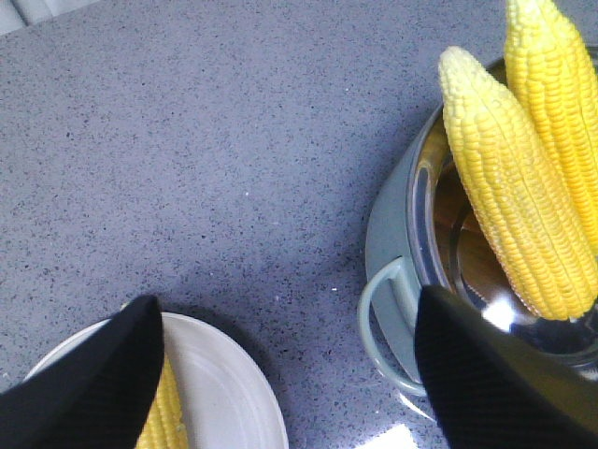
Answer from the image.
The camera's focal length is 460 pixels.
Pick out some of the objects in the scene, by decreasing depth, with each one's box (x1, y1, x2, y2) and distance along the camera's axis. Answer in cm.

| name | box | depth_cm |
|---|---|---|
| white plate | [27, 312, 289, 449] | 33.6 |
| yellow corn cob | [135, 356, 188, 449] | 29.1 |
| yellow corn cob | [439, 47, 598, 320] | 25.8 |
| yellow corn cob | [505, 0, 598, 254] | 25.2 |
| metal pot | [358, 106, 598, 396] | 24.7 |

